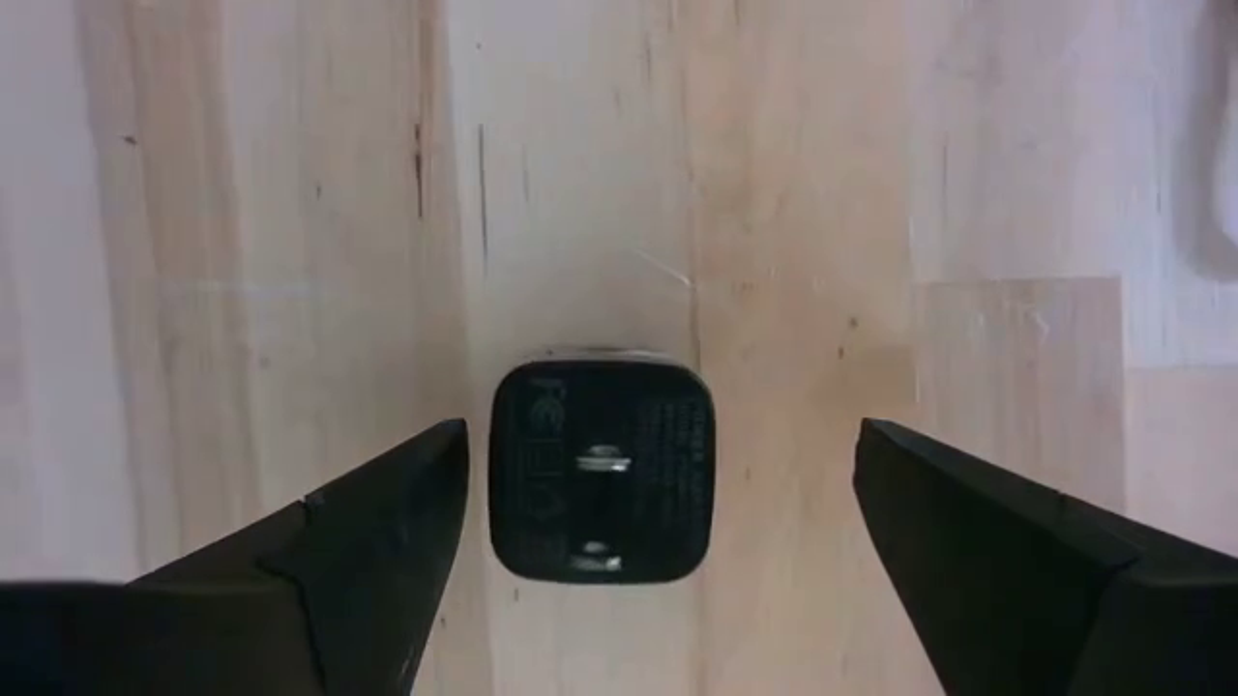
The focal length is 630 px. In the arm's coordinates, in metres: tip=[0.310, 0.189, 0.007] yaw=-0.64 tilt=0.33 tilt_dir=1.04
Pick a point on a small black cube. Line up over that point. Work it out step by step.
Small black cube: pixel (602, 470)
Going straight down, the gripper lands at: (676, 451)
Offset right in the picture ≈ -0.013 m
Offset up in the picture ≈ 0.002 m
Picture right, in the arm's axes = (cos(yaw), sin(yaw)) = (cos(-0.64), sin(-0.64)) = (0.802, -0.597)
Picture up, in the arm's axes = (-sin(yaw), cos(yaw)) = (0.597, 0.802)
Move = offset right * picture right + offset up * picture up = -0.013 * (0.802, -0.597) + 0.002 * (0.597, 0.802) = (-0.009, 0.009) m
New position = tip + move = (0.310, 0.189) + (-0.009, 0.009) = (0.301, 0.198) m
Distance to move = sqrt((-0.009)^2 + 0.009^2) = 0.013 m
Lined up already (within 0.02 m)? 0.013 < 0.02, so yes
